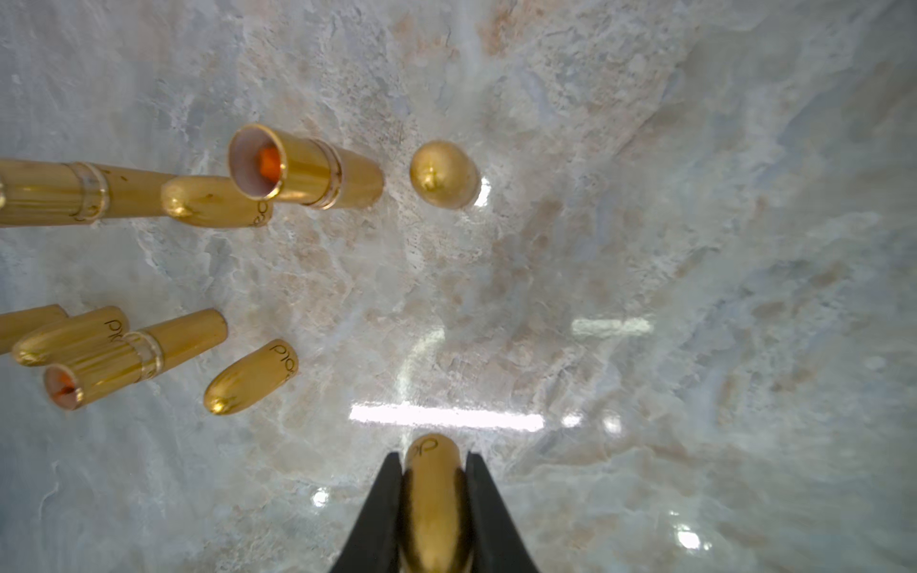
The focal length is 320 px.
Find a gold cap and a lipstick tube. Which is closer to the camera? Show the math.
Gold cap: at (269, 366), depth ≈ 14.3 cm
Lipstick tube: at (81, 378), depth ≈ 11.0 cm
Compare the depths: 11.0 < 14.3
Closer to the camera: lipstick tube
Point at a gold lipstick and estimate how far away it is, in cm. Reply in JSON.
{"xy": [202, 201], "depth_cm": 11.4}
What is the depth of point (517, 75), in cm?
11.3
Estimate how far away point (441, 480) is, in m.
0.075
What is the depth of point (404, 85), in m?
0.122
